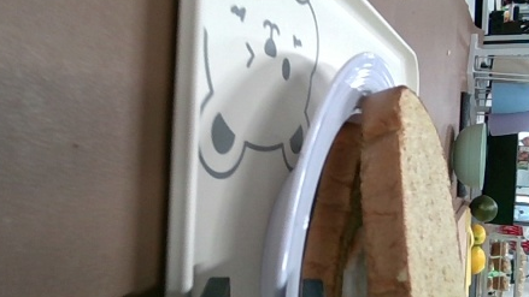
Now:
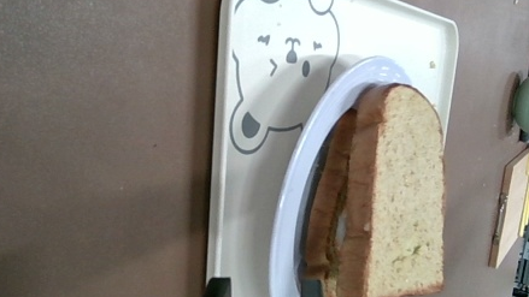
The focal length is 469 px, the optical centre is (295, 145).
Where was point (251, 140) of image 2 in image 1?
[223, 157]
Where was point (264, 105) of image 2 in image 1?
[239, 107]
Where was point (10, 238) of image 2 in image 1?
out of view
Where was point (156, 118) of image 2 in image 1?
[78, 95]
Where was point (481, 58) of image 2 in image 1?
[429, 103]
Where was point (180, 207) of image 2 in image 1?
[118, 261]
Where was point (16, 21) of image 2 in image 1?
out of view
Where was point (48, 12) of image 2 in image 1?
out of view
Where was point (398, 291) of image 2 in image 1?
out of view
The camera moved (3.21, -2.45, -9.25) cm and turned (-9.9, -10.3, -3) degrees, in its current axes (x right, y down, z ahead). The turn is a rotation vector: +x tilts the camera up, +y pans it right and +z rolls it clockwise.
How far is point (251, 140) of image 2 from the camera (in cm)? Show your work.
Match in image 1: (223, 157)
Lens distortion: small
With the camera's turn undone = (223, 157) rotated by (9.9, 10.3, 3) degrees = (309, 74)
Disparity in y = 74 - 140 = -66 px
Pixels from centre = 74 - 145 = -71 px
Depth = (focal length · move down - pixels from centre · move ahead) / disparity = (469 · (-2.45) - (-71) · (-9.25)) / (-66) = (-1149.05 - 656.75) / (-66) = -1805.8 / (-66) = 27.4 cm
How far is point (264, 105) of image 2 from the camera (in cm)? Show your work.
Match in image 1: (239, 107)
Lens distortion: small
With the camera's turn undone = (239, 107) rotated by (9.9, 10.3, 3) degrees = (328, 23)
Disparity in y = 23 - 105 = -82 px
Pixels from centre = 23 - 145 = -122 px
Depth = (focal length · move down - pixels from centre · move ahead) / disparity = (469 · (-2.45) - (-122) · (-9.25)) / (-82) = (-1149.05 - 1128.5) / (-82) = -2277.55 / (-82) = 27.8 cm
